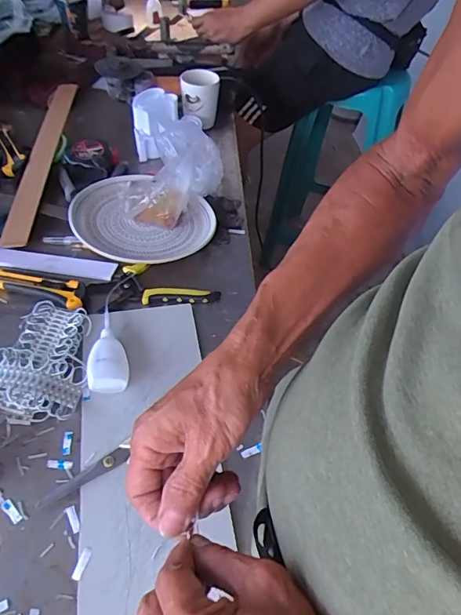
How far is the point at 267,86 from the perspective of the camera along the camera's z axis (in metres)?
1.256

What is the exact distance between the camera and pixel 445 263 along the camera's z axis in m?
0.273

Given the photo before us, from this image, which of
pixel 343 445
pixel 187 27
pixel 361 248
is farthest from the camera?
pixel 187 27

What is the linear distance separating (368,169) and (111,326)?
1.166 ft

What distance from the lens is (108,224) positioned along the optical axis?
26.85 inches

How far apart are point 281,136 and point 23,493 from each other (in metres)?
1.216

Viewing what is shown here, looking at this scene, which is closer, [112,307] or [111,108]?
[112,307]

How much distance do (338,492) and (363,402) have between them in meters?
0.049

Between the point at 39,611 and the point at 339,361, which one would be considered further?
the point at 39,611

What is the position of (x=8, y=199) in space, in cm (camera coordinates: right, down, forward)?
(-34.5, -16.7, 71.8)

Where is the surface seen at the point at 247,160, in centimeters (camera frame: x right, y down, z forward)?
(5.2, -45.0, 141.6)

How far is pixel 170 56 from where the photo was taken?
3.430ft

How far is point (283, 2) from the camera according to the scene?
1.109 m

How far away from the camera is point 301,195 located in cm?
184.7

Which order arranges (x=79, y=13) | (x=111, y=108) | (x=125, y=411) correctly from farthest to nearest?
(x=79, y=13) > (x=111, y=108) > (x=125, y=411)

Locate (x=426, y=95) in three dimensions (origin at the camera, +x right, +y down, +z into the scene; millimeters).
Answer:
(132, -143, 311)

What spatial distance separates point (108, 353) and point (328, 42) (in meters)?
1.024

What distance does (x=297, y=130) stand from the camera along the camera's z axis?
4.657ft

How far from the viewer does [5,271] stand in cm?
62.0

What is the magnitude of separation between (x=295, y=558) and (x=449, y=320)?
0.154m

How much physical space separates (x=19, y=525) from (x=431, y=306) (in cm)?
40.3

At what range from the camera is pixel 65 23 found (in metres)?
1.096
